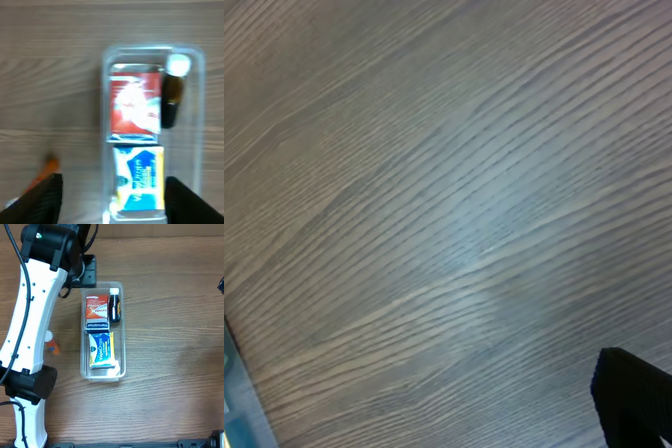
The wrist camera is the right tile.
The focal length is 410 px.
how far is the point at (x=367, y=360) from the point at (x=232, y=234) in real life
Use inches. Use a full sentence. The point at (x=367, y=360) lies at a distance from the point at (x=232, y=234) of about 8.0 inches.
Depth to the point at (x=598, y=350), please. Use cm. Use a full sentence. From the lens, the point at (x=598, y=350) is about 34.6 centimeters away.
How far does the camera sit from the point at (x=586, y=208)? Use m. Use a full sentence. The point at (x=586, y=208) appears at a camera distance of 0.350 meters.
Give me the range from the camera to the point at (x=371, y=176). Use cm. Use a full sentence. The camera is separated from the point at (x=371, y=176) by 38.8 centimeters.
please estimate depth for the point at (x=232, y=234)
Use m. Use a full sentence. From the lens, the point at (x=232, y=234) is about 0.418 meters away.
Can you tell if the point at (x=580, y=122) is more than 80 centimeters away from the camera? no
